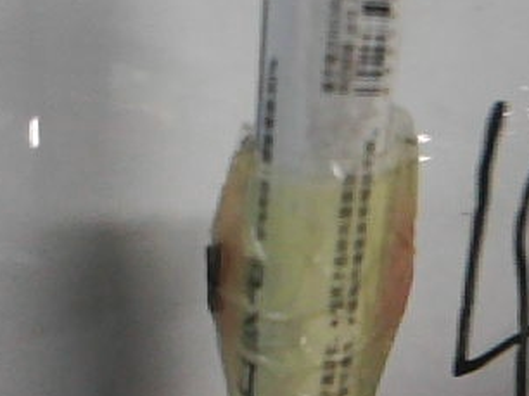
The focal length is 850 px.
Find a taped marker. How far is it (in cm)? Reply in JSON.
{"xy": [317, 251], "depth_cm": 8.8}
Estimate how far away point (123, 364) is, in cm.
14.3
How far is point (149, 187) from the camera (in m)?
0.14
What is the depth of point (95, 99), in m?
0.13
